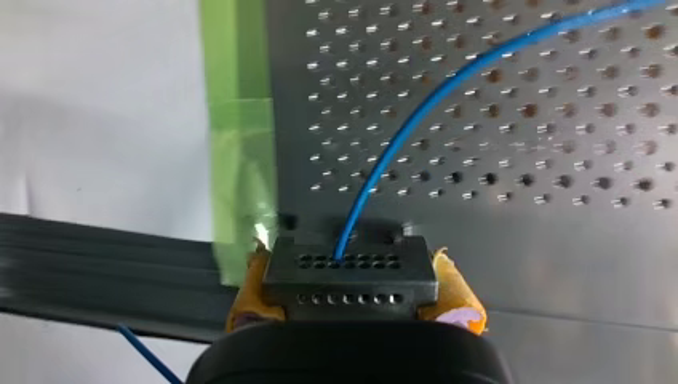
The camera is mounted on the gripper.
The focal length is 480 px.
depth of the spot at (155, 95)
In inches, please.
=> approx. 14 in
Determine whether the spot at (112, 124) is positioned at a distance of less than 40 in from the camera. Reply YES or NO.
=> YES
From where this photo was taken, how far away is the spot at (2, 274) (inches)?
=> approx. 17 in
Is the spot at (317, 164) or is the spot at (549, 74) the farther one from the camera?
=> the spot at (317, 164)
In this picture, how far from the camera is the spot at (654, 26) (inches)?
=> approx. 10 in
Estimate the camera's range to the spot at (514, 85). In inches, please.
=> approx. 11 in
Calculate the distance from the spot at (317, 164) to the spot at (112, 124). In inches, please.
=> approx. 7 in
